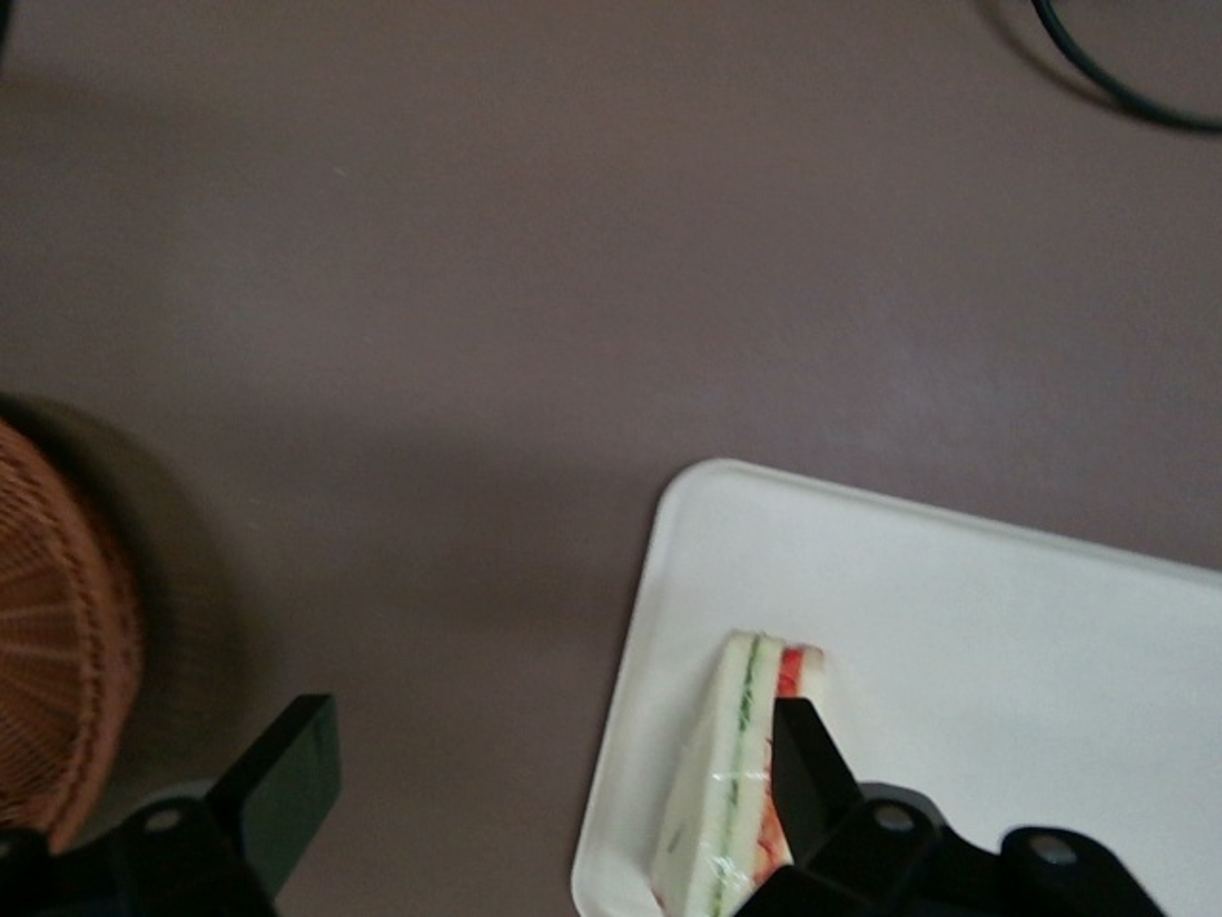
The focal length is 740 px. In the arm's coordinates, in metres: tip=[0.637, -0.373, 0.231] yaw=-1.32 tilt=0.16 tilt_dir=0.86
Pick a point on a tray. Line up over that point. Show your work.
Tray: at (1024, 677)
Going straight down, the gripper lands at: (631, 553)
Error right in the image ≈ 0.200 m
Error up in the image ≈ -0.062 m
Image right, in the arm's axes = (cos(yaw), sin(yaw)) = (cos(-1.32), sin(-1.32)) = (0.248, -0.969)
Image up, in the arm's axes = (-sin(yaw), cos(yaw)) = (0.969, 0.248)
Move = error right × image right + error up × image up = 0.200 × (0.248, -0.969) + (-0.062) × (0.969, 0.248) = (-0.010, -0.209) m
New position = tip + move = (0.637, -0.373) + (-0.010, -0.209) = (0.627, -0.582) m
Length of the move = √((-0.010)² + (-0.209)²) = 0.209 m
Lined up before the move (within 0.02 m)? 0.209 ≥ 0.02, so no
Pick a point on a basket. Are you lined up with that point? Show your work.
Basket: at (44, 791)
Going straight down, the gripper lands at: (631, 553)
Error right in the image ≈ -0.316 m
Error up in the image ≈ -0.126 m
Image right, in the arm's axes = (cos(yaw), sin(yaw)) = (cos(-1.32), sin(-1.32)) = (0.248, -0.969)
Image up, in the arm's axes = (-sin(yaw), cos(yaw)) = (0.969, 0.248)
Move = error right × image right + error up × image up = -0.316 × (0.248, -0.969) + (-0.126) × (0.969, 0.248) = (-0.200, 0.275) m
New position = tip + move = (0.637, -0.373) + (-0.200, 0.275) = (0.437, -0.098) m
Length of the move = √((-0.200)² + 0.275²) = 0.340 m
Lined up (within 0.02 m)? 0.340 ≥ 0.02, so no
